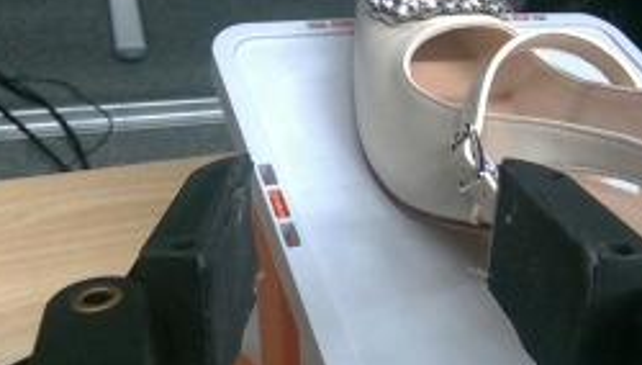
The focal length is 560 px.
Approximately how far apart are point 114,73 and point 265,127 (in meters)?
1.23

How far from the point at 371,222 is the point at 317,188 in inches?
0.90

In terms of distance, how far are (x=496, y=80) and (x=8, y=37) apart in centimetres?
140.9

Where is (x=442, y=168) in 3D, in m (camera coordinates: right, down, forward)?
(0.039, -0.004, 0.178)

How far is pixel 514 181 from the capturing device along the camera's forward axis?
0.10m

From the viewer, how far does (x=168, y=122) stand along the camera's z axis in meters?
1.26

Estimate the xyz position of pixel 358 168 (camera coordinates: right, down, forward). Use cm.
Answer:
(1.4, -0.5, 21.2)

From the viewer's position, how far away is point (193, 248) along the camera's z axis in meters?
0.08

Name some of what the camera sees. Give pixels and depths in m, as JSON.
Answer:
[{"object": "matching sandal", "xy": [550, 134], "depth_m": 0.142}, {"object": "grey two-tier stand", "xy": [294, 80], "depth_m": 0.237}]

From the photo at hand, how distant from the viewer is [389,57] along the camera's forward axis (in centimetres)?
20.5

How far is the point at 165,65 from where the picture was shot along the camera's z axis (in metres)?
1.38

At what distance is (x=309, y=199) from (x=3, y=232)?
250mm

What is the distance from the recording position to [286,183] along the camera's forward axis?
0.20m

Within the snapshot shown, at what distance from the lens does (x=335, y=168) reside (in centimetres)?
21.0

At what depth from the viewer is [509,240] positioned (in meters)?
0.10

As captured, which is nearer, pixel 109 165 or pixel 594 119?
pixel 594 119

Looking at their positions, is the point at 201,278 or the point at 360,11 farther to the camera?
the point at 360,11

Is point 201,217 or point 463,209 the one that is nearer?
point 201,217
